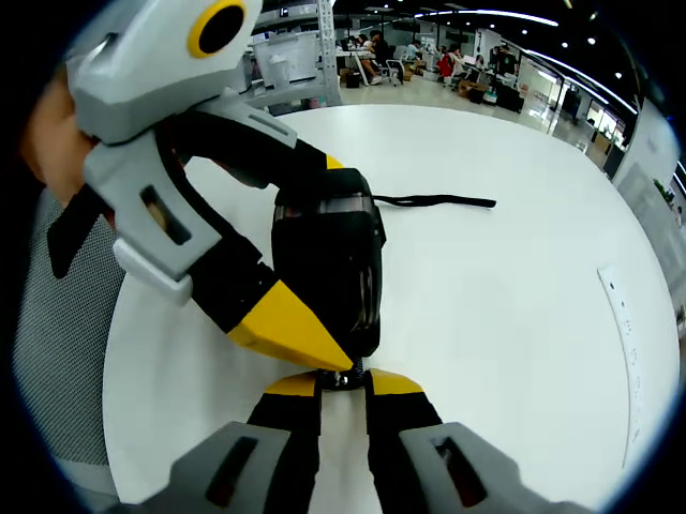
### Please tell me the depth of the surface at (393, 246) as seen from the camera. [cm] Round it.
17

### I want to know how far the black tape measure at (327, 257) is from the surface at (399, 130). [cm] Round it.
31

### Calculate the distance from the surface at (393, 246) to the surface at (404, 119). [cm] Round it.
30

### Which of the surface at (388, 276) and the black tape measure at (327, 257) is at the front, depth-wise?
black tape measure at (327, 257)

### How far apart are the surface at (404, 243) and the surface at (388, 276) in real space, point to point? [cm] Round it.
3

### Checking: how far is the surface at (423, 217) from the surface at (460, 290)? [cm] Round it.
7

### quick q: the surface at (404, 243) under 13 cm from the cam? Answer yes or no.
no

